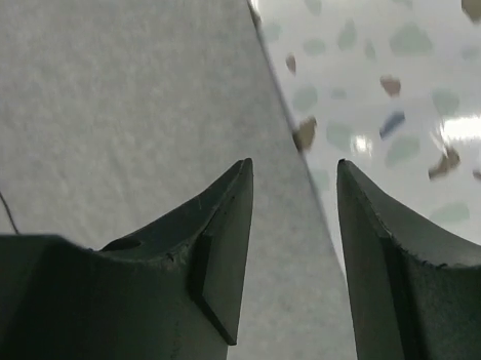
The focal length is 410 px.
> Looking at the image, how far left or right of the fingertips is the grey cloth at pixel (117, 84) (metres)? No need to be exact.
left by 0.10 m
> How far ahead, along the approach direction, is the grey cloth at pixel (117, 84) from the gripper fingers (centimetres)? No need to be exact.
8 cm
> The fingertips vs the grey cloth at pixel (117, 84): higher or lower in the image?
lower
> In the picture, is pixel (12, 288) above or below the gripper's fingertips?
below
